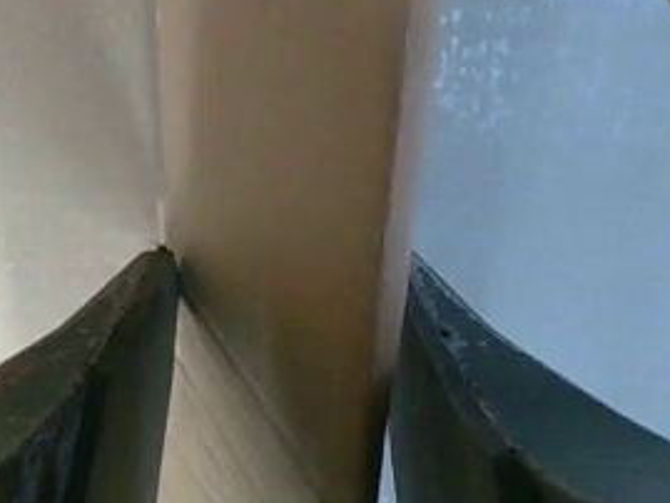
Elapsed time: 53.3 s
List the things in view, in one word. Gripper
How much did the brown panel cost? Can't tell from the photo
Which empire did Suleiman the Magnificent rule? The Ottoman Empire
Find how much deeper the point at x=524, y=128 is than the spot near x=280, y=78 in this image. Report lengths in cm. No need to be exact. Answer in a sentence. The difference in camera distance, the point at x=524, y=128 minus the spot near x=280, y=78, is 5 cm.
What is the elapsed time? 53.3 s
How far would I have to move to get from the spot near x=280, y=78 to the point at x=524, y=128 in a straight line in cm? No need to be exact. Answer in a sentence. In the real scene, the spot near x=280, y=78 and the point at x=524, y=128 are separated by 6 cm, point to point.
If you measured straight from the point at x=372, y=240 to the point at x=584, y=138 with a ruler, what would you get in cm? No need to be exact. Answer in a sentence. In the real scene, the point at x=372, y=240 and the point at x=584, y=138 are separated by 8 cm, point to point.
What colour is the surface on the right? Pale blue-grey
